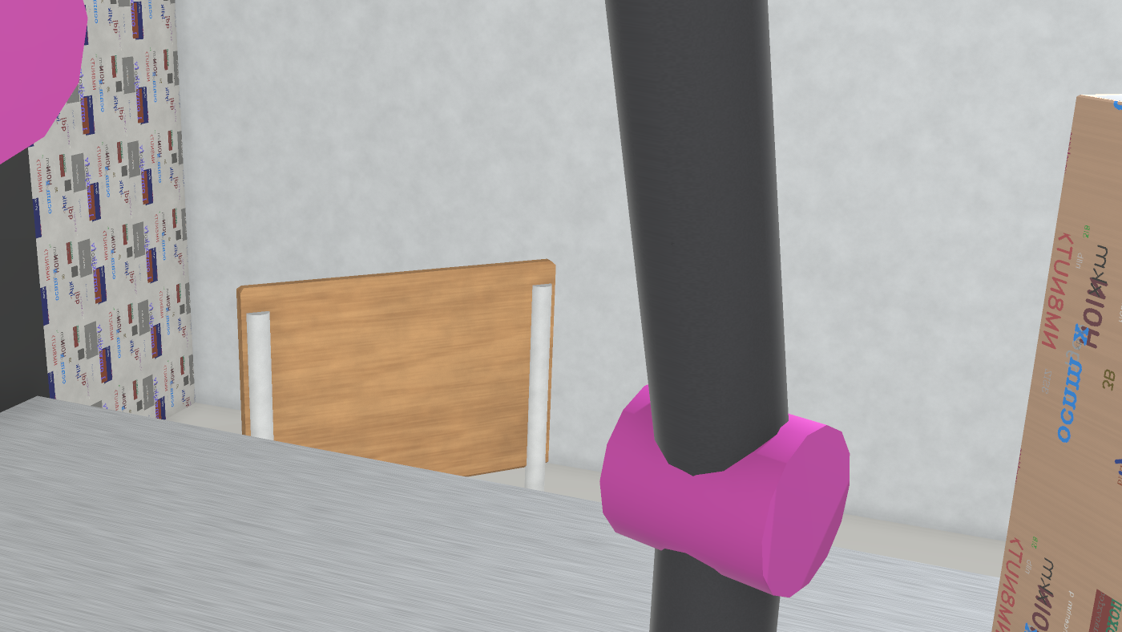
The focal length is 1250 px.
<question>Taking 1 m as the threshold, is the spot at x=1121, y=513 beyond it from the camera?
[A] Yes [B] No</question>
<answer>B</answer>
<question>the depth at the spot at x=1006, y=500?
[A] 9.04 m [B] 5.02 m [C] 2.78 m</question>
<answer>C</answer>
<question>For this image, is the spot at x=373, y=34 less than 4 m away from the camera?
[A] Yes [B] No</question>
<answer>A</answer>
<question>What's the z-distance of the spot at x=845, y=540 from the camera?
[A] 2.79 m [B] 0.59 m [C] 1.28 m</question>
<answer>A</answer>
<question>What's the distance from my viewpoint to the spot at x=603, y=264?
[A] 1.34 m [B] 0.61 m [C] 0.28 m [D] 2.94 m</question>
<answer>D</answer>
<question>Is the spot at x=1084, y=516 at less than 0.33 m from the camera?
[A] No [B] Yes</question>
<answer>A</answer>
